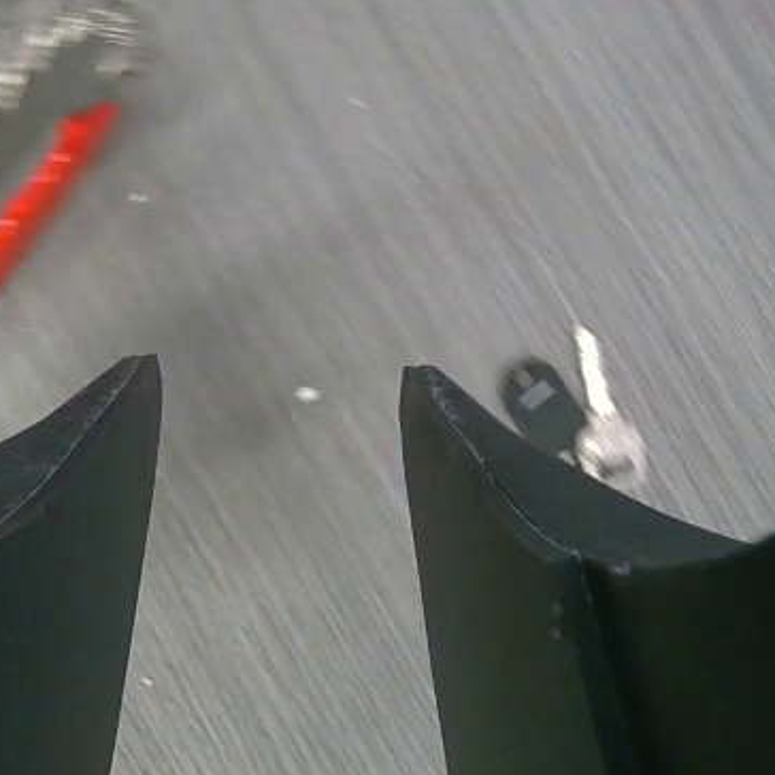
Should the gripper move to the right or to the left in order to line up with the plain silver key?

right

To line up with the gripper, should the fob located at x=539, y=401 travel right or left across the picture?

left

